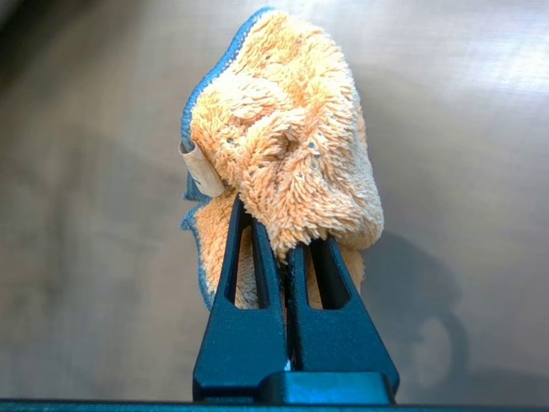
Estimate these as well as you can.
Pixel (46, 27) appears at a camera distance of 26 centimeters.
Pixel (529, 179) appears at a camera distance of 19 centimeters.
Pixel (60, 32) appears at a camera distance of 26 centimeters.
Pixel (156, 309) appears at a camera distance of 29 centimeters.
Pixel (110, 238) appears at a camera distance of 29 centimeters.
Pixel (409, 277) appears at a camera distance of 22 centimeters.
